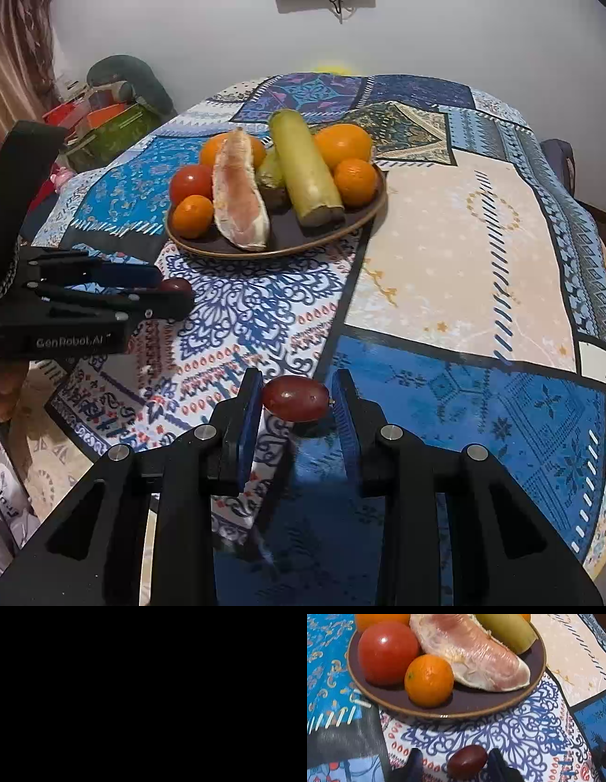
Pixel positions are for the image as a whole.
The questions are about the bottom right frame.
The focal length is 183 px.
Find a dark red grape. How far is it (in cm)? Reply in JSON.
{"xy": [467, 761], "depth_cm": 11.0}
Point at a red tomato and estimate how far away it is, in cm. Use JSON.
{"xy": [388, 652], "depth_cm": 11.0}
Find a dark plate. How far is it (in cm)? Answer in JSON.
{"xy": [486, 705], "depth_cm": 12.2}
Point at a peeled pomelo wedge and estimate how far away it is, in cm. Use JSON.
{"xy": [465, 634], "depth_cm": 12.2}
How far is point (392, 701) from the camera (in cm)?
11.8
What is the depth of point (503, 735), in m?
0.133
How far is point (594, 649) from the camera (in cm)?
20.9
